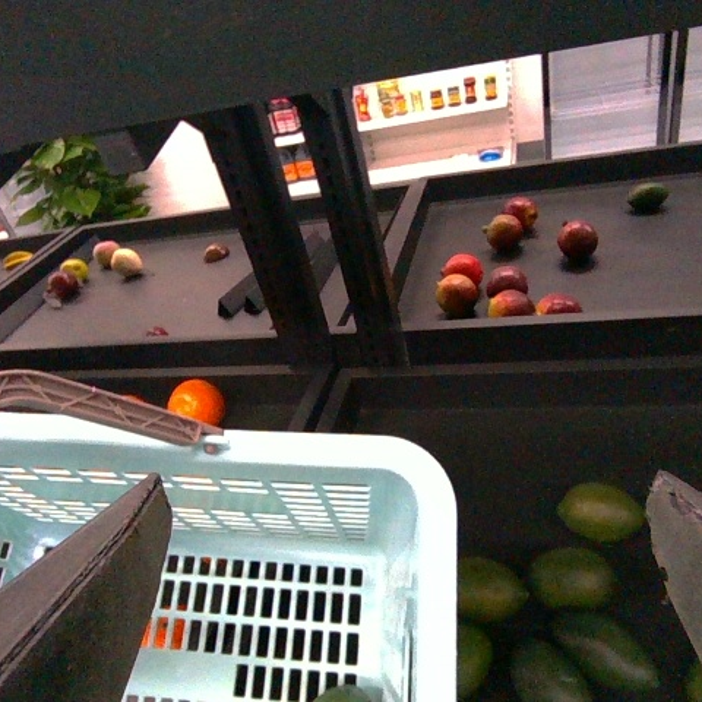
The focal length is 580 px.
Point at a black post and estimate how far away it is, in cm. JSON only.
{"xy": [328, 123], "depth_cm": 73.7}
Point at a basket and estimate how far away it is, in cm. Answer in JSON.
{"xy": [309, 576], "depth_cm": 47.6}
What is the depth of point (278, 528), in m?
0.449
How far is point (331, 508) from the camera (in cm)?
37.8
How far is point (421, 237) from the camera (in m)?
1.416
